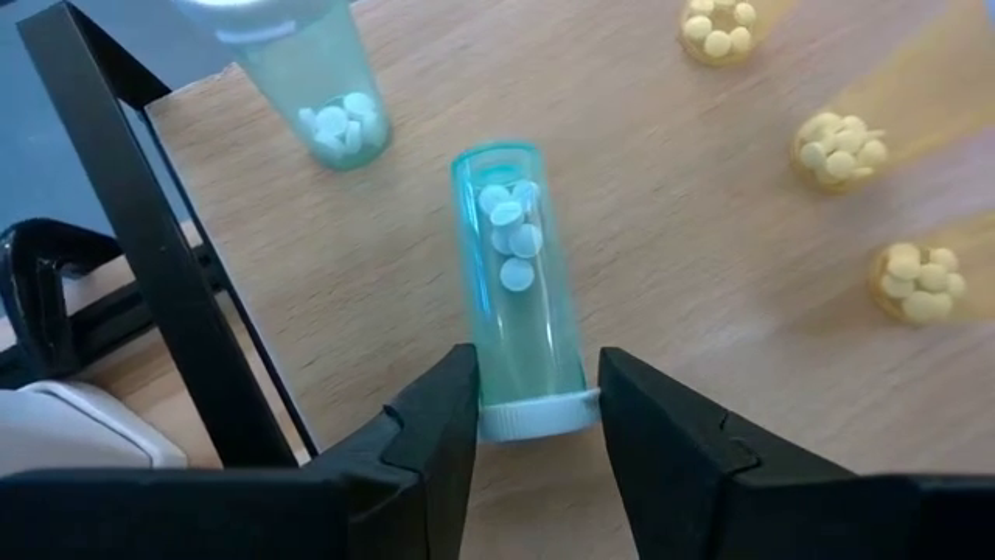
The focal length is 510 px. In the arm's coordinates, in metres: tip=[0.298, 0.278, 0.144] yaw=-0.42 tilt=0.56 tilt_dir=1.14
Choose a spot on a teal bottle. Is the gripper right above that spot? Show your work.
Teal bottle: pixel (521, 296)
Spot straight below the gripper: (547, 371)
Error right in the picture ≈ -0.006 m
Error up in the picture ≈ 0.015 m
Picture right, in the arm's axes = (cos(yaw), sin(yaw)) = (cos(-0.42), sin(-0.42)) = (0.913, -0.408)
Picture up, in the arm's axes = (-sin(yaw), cos(yaw)) = (0.408, 0.913)
Move = error right · picture right + error up · picture up = -0.006 · (0.913, -0.408) + 0.015 · (0.408, 0.913) = (0.001, 0.016) m
New position = tip + move = (0.298, 0.278) + (0.001, 0.016) = (0.299, 0.294) m
Length of the move = √(0.001² + 0.016²) = 0.016 m
Lined up (within 0.02 m)? 0.016 < 0.02, so yes
